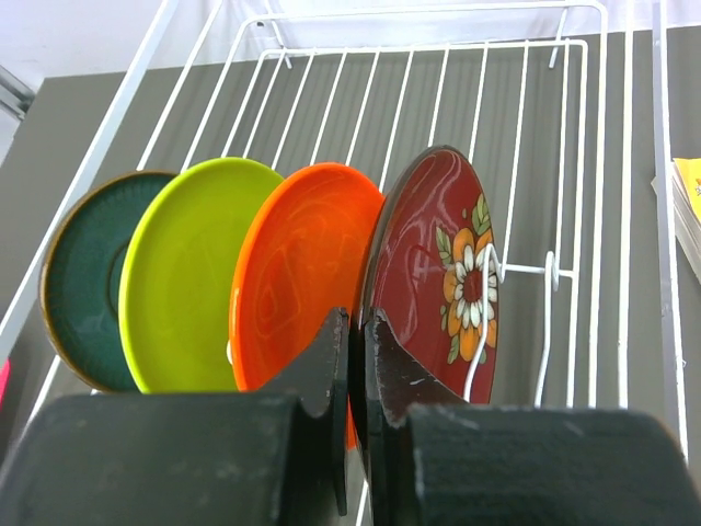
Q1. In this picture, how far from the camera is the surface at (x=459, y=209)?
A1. Around 202 millimeters.

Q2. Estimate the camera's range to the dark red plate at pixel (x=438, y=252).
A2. It's roughly 193 millimeters from the lens.

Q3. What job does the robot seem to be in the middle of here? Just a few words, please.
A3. Handling plates in a dish rack

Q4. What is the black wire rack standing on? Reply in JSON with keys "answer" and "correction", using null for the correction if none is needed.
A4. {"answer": "a grey surface", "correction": "the wire rack is white, not black"}

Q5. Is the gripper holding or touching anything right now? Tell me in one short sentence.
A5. Its fingers appear to be gripping the edge of the dark red plate with the flower design.

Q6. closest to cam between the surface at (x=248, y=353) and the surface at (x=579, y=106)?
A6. The surface at (x=248, y=353) is nearer.

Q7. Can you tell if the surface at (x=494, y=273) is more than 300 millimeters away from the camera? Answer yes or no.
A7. No

